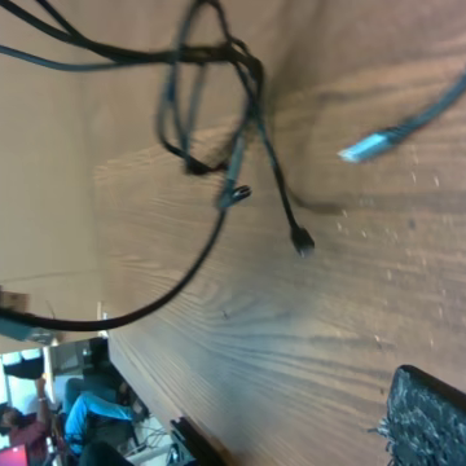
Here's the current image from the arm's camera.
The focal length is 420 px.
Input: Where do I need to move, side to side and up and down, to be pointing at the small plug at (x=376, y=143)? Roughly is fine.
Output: 11 cm to the right / 2 cm up
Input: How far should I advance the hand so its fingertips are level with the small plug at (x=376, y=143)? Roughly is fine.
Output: 17 cm
